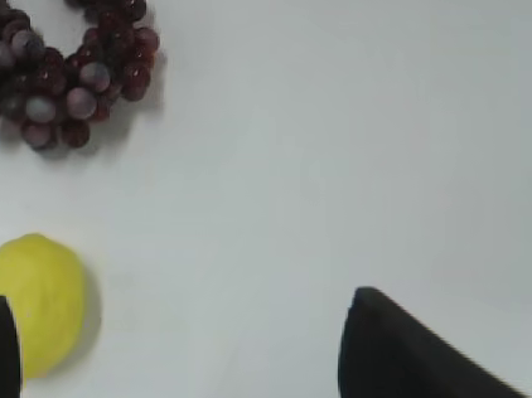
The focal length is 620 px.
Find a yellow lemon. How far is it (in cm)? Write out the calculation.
Position in the image: (34, 271)
Endpoints: (7, 243), (69, 350)
Apparent size = sqrt((69 - 7)^2 + (350 - 243)^2) = 124 px
Physical size ≈ 6.9 cm
Distance from the camera = focal length * physical size / apparent size = 620 * 6.9 / 124 = 34.5 cm
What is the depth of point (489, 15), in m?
0.47
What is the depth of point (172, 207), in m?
0.41
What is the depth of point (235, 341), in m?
0.39
